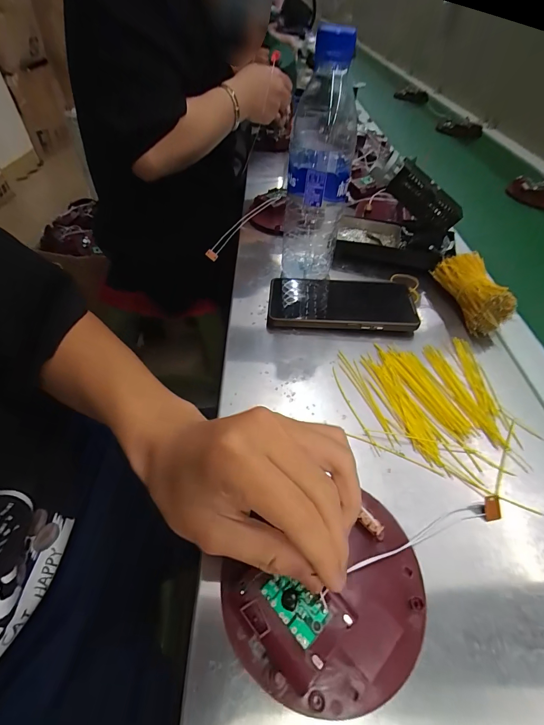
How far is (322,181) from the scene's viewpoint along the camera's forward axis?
0.30 meters

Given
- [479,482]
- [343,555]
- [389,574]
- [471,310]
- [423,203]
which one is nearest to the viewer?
[343,555]

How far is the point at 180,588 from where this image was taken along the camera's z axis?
17.30 inches

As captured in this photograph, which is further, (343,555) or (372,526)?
(372,526)

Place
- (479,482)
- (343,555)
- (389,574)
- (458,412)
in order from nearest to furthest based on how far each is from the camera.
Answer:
1. (343,555)
2. (389,574)
3. (479,482)
4. (458,412)

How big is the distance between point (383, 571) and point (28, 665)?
427 millimetres

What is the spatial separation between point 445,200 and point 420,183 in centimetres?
4.1

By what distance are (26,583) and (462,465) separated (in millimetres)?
363

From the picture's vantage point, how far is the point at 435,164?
37.19 inches

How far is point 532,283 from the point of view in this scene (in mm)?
765

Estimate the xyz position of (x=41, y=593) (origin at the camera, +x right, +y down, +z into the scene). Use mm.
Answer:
(-189, 189, 266)

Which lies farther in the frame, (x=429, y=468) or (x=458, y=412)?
(x=458, y=412)

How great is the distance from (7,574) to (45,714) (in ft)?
0.76

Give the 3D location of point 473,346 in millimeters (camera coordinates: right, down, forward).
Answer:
(213, -16, 344)

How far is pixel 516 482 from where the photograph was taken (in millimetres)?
249

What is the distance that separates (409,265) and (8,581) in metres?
0.51

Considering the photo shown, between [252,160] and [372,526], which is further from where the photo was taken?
[252,160]

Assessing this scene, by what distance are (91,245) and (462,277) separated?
48.46 inches

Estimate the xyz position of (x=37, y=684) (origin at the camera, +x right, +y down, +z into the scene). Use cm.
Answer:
(-25.5, 35.0, 35.3)

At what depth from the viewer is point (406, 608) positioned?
7.54 inches

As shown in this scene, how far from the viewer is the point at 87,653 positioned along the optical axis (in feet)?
1.26

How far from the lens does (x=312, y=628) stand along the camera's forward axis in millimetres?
171

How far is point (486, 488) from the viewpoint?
0.804 feet
